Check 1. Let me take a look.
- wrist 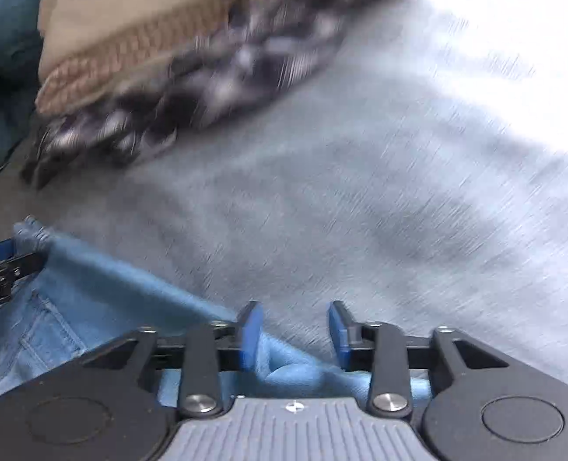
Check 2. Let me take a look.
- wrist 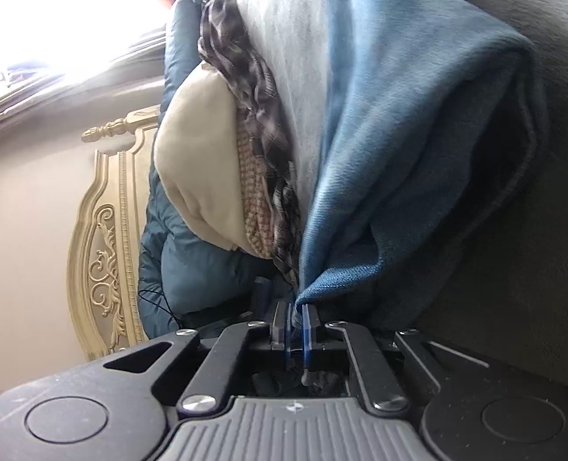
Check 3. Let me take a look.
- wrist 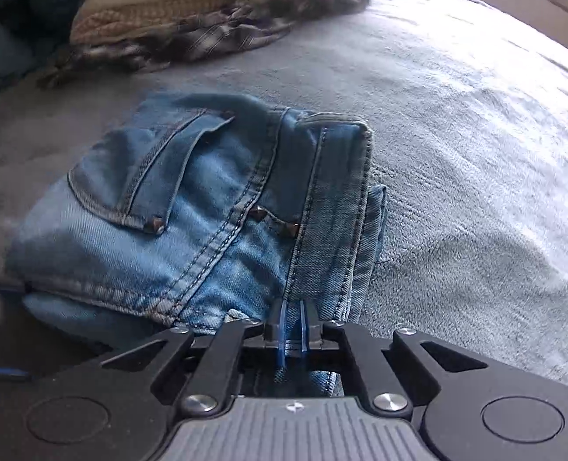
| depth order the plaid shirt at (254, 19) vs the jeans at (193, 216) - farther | plaid shirt |
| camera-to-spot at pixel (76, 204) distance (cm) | 18.0 |
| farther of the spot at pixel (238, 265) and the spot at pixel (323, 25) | spot at pixel (323, 25) |
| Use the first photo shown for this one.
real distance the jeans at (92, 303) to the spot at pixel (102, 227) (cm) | 7.2 |
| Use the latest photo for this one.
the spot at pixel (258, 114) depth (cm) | 21.7 |
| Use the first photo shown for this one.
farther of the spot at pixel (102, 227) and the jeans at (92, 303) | spot at pixel (102, 227) |
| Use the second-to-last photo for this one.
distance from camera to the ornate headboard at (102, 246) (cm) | 126.5 |
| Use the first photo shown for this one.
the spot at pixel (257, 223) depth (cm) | 21.0 |
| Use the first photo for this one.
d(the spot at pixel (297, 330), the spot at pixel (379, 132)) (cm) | 14.6 |
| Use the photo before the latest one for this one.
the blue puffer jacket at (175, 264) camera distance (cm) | 77.2 |
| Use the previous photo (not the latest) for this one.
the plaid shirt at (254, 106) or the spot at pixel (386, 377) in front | spot at pixel (386, 377) |
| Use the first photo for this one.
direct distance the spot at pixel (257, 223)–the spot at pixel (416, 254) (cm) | 10.1 |
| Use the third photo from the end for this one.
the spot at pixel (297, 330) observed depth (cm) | 17.5 |
